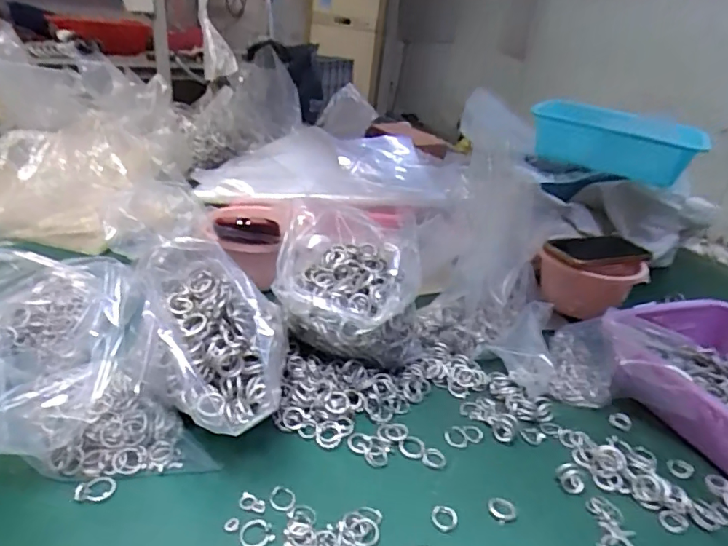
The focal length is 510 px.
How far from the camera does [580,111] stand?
0.746 m

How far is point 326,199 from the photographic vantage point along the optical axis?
0.796 metres

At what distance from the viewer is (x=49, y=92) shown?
3.862 ft

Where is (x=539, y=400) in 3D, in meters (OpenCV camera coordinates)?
(0.188, 0.136, 0.548)

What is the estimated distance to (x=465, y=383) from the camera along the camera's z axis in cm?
57.7

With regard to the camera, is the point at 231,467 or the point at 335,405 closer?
the point at 231,467

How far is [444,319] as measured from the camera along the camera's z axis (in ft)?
2.111

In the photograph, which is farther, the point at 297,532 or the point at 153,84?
the point at 153,84

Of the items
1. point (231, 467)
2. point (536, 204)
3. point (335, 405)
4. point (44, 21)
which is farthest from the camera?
point (44, 21)

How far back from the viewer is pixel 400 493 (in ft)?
1.451

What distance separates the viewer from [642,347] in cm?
54.9

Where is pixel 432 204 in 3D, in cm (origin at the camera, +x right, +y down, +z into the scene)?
(10.8, -10.8, 80.3)

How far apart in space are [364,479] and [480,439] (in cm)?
13.3

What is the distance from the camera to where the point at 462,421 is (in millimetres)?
530

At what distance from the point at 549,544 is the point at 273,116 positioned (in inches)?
40.41

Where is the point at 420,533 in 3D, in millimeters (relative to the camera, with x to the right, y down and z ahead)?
(45, 209, 410)

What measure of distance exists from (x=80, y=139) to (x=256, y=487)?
0.723 metres

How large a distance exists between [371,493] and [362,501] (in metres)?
0.014

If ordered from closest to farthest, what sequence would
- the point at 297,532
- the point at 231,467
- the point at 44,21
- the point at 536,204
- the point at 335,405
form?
1. the point at 297,532
2. the point at 231,467
3. the point at 335,405
4. the point at 536,204
5. the point at 44,21

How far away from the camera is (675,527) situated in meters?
0.439

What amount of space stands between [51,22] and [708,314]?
271.8 cm

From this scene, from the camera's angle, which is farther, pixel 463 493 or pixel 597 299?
pixel 597 299

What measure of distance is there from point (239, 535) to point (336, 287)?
9.62 inches
